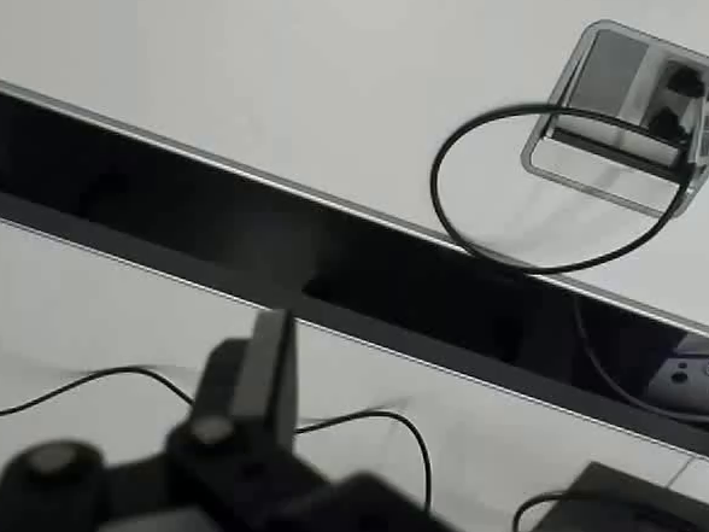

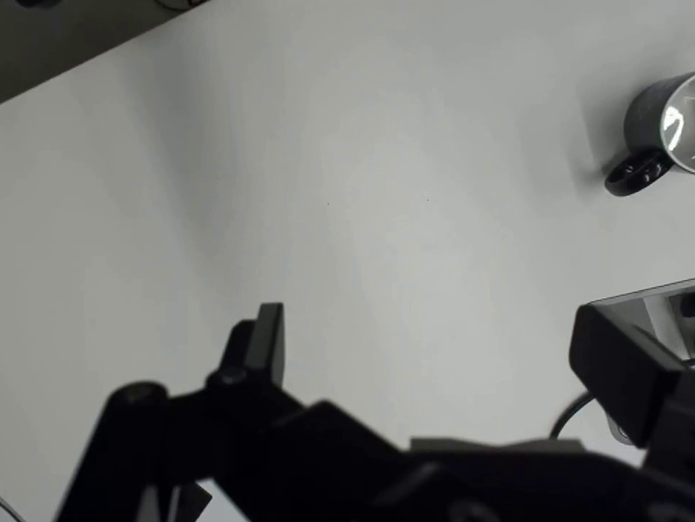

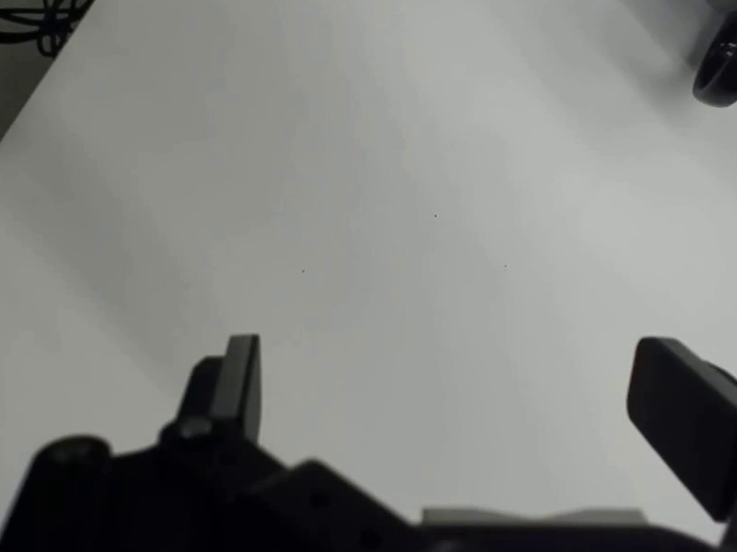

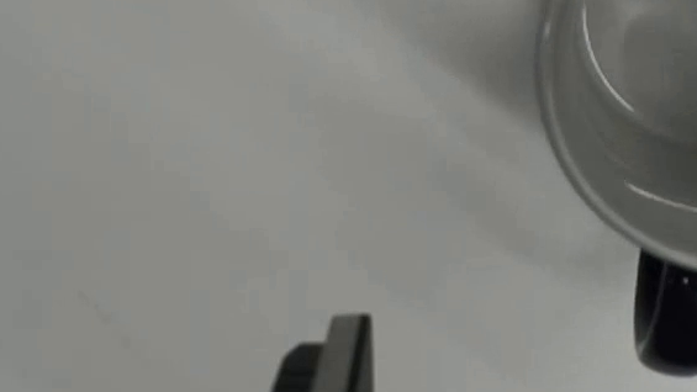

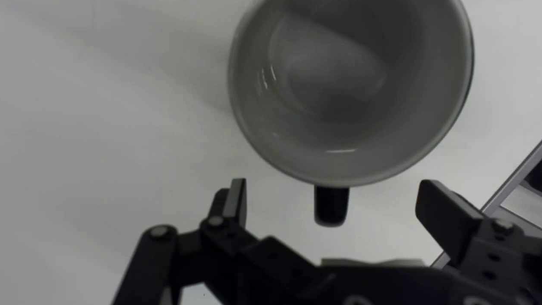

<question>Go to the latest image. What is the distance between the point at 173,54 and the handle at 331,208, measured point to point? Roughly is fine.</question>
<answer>roughly 15 cm</answer>
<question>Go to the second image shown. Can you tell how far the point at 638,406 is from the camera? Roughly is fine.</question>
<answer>The point at 638,406 sits about 13 cm away.</answer>
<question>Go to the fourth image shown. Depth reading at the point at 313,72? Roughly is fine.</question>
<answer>About 29 cm from the camera.</answer>
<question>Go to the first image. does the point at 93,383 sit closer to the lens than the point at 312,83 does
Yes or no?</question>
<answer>No.</answer>
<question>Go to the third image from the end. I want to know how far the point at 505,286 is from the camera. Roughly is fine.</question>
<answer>The point at 505,286 sits about 47 cm away.</answer>
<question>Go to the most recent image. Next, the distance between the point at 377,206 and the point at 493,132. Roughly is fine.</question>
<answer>Around 9 cm.</answer>
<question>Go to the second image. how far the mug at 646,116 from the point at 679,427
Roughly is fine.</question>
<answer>Looks like 44 cm.</answer>
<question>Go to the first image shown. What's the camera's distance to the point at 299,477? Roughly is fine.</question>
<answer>It's 11 cm away.</answer>
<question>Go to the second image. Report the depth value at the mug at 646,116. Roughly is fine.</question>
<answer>The depth is 46 cm.</answer>
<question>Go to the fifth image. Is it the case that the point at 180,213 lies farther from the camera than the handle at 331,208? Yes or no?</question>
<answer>Yes.</answer>
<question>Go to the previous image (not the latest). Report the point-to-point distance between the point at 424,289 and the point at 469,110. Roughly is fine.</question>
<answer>roughly 6 cm</answer>
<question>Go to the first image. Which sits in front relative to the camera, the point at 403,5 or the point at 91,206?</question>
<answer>The point at 403,5, by the look of it.</answer>
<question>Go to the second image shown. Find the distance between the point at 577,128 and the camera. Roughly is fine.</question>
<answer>Around 52 cm.</answer>
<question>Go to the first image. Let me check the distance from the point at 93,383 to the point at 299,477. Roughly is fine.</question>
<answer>Roughly 97 cm.</answer>
